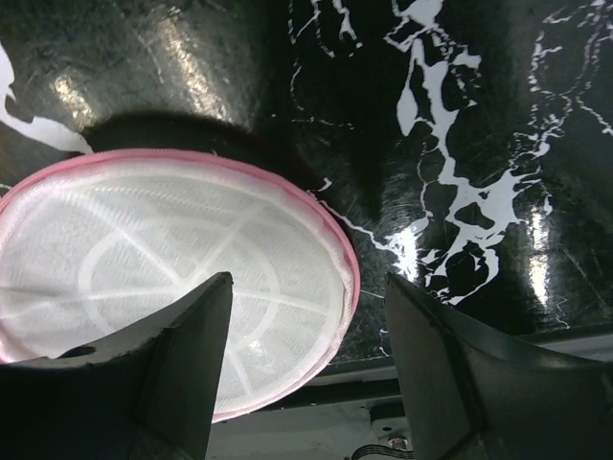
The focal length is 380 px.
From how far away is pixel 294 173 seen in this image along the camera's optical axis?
0.469ft

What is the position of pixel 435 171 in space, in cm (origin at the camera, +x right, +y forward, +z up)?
(4.6, 13.9, 2.3)

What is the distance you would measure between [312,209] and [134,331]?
77 mm

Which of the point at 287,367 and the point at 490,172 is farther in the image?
the point at 287,367

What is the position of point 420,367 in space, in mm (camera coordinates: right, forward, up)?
(30, 103, -37)

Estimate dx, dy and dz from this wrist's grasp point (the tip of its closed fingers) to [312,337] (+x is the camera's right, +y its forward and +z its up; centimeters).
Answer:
(0.3, 3.7, -3.2)

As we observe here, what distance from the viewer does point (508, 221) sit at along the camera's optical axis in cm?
15.2

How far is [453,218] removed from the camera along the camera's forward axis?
0.15m

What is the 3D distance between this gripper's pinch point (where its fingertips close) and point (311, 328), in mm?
43

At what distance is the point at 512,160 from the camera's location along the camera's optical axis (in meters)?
0.14

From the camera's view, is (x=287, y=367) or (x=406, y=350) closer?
(x=406, y=350)

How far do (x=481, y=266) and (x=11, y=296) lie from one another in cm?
20.5

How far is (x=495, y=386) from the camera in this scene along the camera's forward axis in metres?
0.06

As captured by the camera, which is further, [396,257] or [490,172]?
[396,257]

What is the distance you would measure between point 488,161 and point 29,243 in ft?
0.58

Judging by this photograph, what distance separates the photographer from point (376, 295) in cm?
18.4

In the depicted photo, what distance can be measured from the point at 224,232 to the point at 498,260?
0.392 feet

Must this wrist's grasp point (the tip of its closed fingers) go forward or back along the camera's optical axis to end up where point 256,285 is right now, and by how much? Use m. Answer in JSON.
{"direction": "forward", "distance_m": 0.022}

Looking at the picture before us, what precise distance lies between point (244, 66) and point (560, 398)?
0.12 m

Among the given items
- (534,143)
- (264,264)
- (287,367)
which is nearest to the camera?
(534,143)

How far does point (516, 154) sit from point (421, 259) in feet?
0.19

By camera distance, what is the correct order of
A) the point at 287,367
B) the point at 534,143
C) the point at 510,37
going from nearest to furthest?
the point at 510,37, the point at 534,143, the point at 287,367

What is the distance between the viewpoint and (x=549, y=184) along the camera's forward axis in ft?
0.46

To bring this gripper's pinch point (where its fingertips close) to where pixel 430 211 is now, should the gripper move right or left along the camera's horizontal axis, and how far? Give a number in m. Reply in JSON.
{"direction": "right", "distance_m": 0.050}

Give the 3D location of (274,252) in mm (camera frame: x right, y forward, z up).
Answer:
(-15, 156, -8)

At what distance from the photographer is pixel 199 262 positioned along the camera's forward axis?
0.16 metres

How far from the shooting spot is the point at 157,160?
12.6 cm
